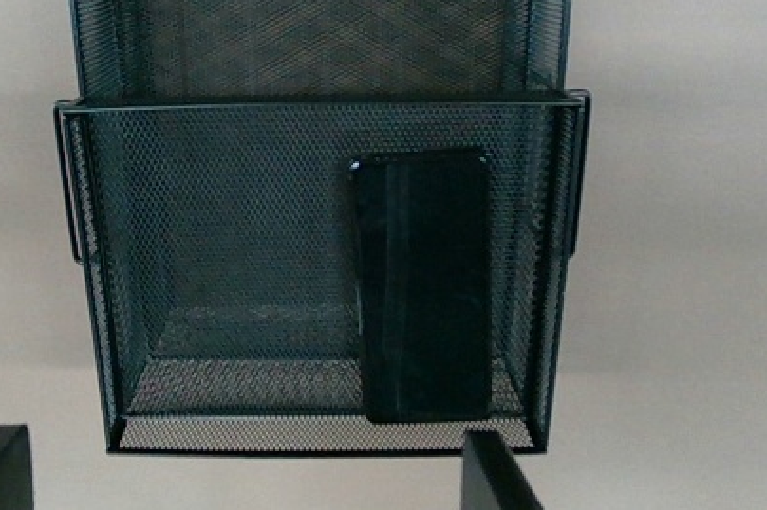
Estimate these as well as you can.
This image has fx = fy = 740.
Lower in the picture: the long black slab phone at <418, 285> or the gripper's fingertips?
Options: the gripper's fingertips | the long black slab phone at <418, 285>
the gripper's fingertips
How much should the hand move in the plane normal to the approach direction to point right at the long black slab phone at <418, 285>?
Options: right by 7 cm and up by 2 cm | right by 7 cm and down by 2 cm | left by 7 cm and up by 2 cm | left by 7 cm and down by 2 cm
right by 7 cm and down by 2 cm
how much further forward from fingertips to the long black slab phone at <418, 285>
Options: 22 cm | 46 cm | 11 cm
22 cm
